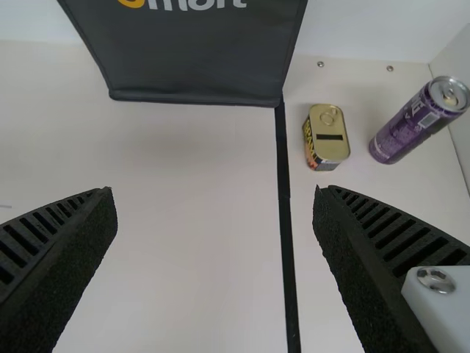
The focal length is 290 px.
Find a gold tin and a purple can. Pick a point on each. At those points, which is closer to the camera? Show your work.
Gold tin: pixel (325, 136), depth ≈ 44.0 cm
Purple can: pixel (443, 99), depth ≈ 35.1 cm
Compare the depths: 35.1 < 44.0
Answer: purple can
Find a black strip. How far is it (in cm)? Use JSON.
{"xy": [280, 112], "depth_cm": 50.8}
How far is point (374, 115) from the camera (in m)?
0.520
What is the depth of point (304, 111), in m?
0.512
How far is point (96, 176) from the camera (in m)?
0.439
